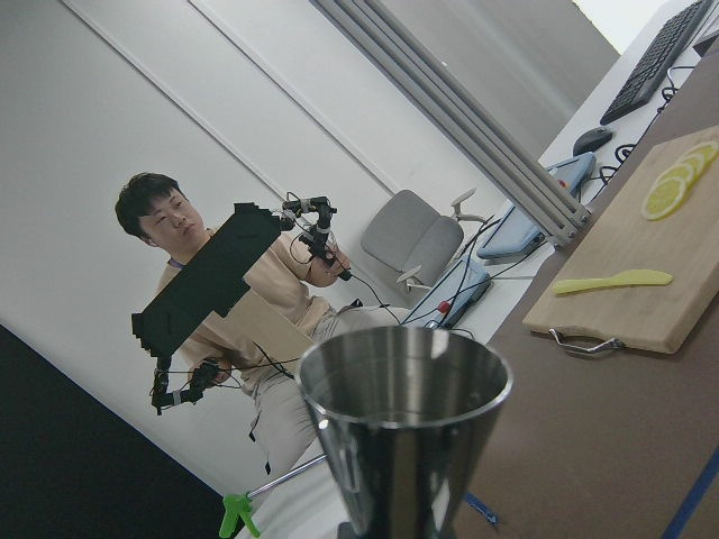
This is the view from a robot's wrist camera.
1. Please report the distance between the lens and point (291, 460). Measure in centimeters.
142.3 centimeters
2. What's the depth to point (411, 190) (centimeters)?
281.3 centimeters
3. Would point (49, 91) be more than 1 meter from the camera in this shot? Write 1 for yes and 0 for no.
1
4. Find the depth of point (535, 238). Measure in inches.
44.3 inches
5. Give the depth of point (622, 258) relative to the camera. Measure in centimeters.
60.0 centimeters
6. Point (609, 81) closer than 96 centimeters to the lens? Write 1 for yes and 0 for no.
0
